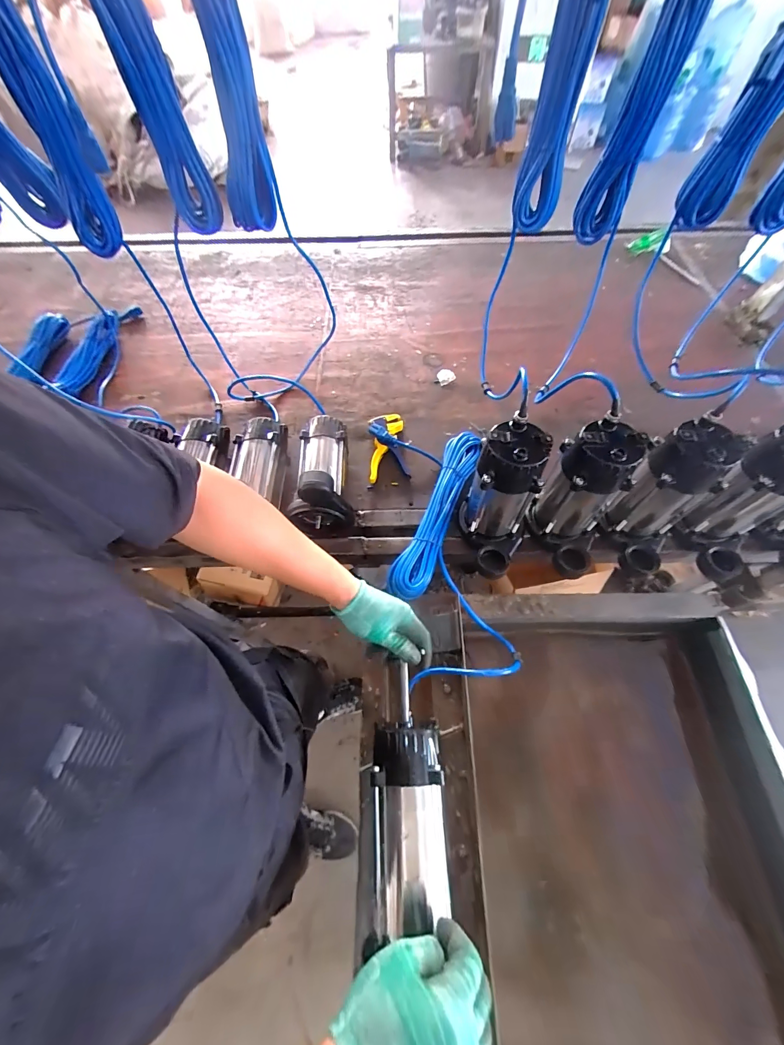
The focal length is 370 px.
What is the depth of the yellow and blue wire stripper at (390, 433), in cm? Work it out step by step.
Opposite edges: (397, 414), (406, 478)
Physical size ~ 13.9 cm
Size in pixels = sqrt((406 - 397)**2 + (478 - 414)**2) = 65 px
Distance = focal length * physical size / size in pixels = 370 * 13.9 / 65 = 79.1 cm
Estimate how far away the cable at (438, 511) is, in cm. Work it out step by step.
Opposite edges: (474, 433), (400, 598)
Physical size ~ 33.7 cm
Size in pixels = sqrt((474 - 400)**2 + (598 - 433)**2) = 181 px
Distance = focal length * physical size / size in pixels = 370 * 33.7 / 181 = 68.9 cm
